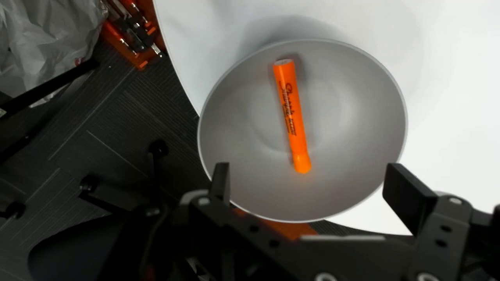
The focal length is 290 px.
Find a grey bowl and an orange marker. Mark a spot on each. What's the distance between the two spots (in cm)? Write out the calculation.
Grey bowl: at (349, 93), depth: about 28.0 cm
Orange marker: at (283, 67), depth: about 25.1 cm
Offset across the image: about 7.0 cm
Depth offset = 28.0 - 25.1 = 2.9 cm
Total distance = sqrt(offset across the image^2 + depth offset^2) = sqrt(7.0^2 + 2.9^2) = 7.6 cm
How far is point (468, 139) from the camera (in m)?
0.317
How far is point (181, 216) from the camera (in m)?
0.112
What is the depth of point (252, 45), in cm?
26.8
